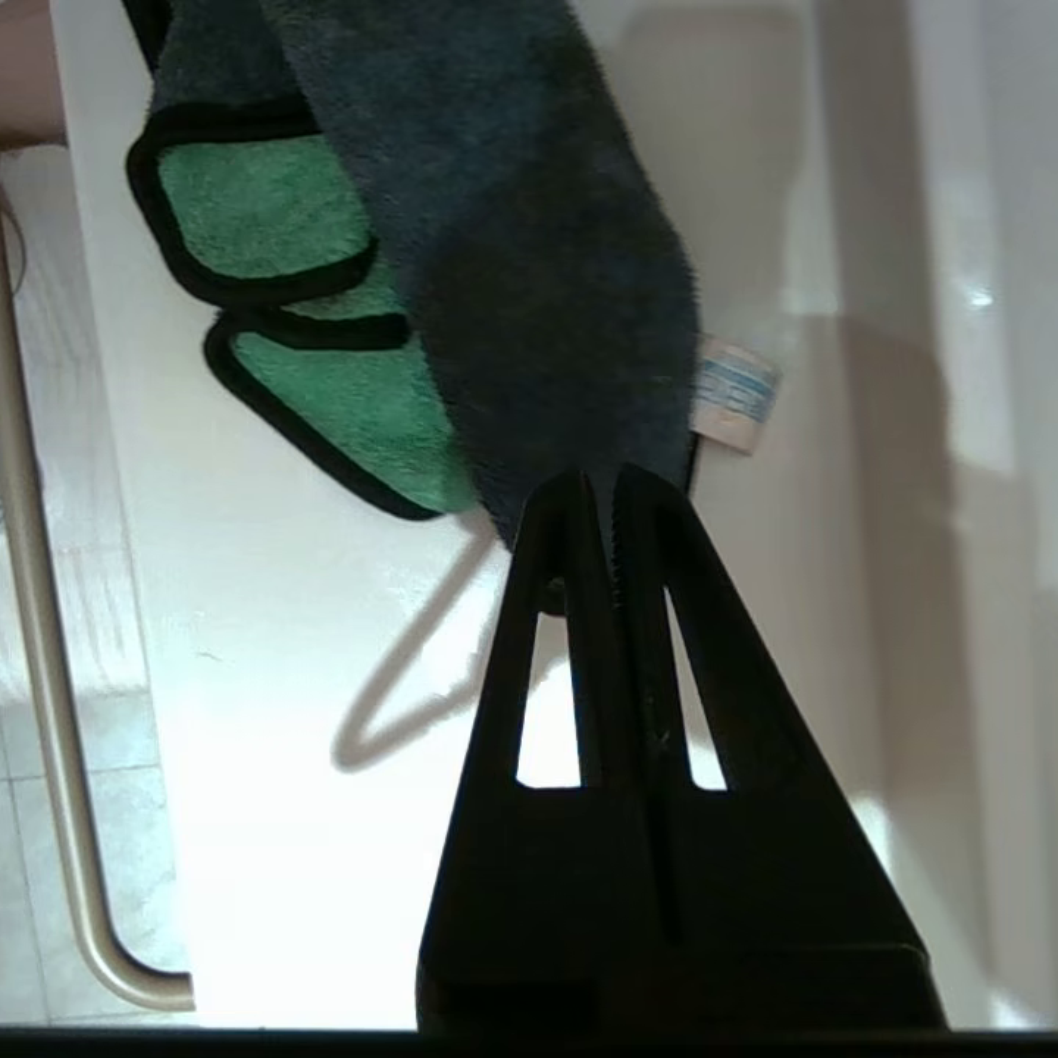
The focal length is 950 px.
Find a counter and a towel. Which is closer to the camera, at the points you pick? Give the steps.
Counter: at (282, 661), depth ~ 29.2 cm
Towel: at (519, 222), depth ~ 23.8 cm
Depths: 23.8 < 29.2
Closer to the camera: towel
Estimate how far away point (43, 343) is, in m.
0.683
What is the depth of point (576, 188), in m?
0.238
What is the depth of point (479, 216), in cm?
23.9
